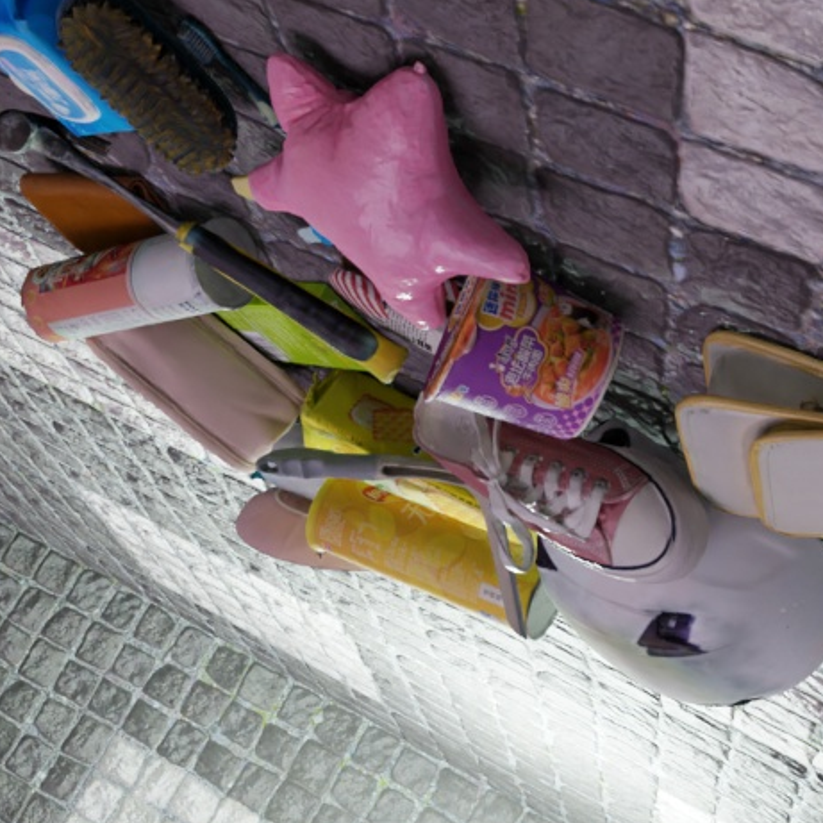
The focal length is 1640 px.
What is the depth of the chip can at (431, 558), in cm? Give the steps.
Edge pixels: (308, 511), (556, 612)
Actual size parallel to the image plane ≈ 22.1 cm
Apparent size = √((556 − 308)² + (612 − 511)²) = 268 px
Distance = focal length × actual size ÷ apparent size = 1640 × 22.1 ÷ 268 = 135.2 cm
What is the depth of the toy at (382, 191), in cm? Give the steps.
Edge pixels: (285, 53), (432, 329)
Actual size parallel to the image plane ≈ 18.1 cm
Apparent size = √((432 − 285)² + (329 − 53)²) = 313 px
Distance = focal length × actual size ÷ apparent size = 1640 × 18.1 ÷ 313 = 94.8 cm
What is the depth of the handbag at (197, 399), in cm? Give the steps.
Edge pixels: (94, 337), (252, 468)
Actual size parallel to the image plane ≈ 18.6 cm
Apparent size = √((252 − 94)² + (468 − 337)²) = 205 px
Distance = focal length × actual size ÷ apparent size = 1640 × 18.6 ÷ 205 = 148.8 cm
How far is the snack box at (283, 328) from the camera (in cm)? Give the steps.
Edge pixels: (220, 312), (366, 367)
Actual size parallel to the image plane ≈ 12.7 cm
Apparent size = √((366 − 220)² + (367 − 312)²) = 156 px
Distance = focal length × actual size ÷ apparent size = 1640 × 12.7 ÷ 156 = 133.5 cm
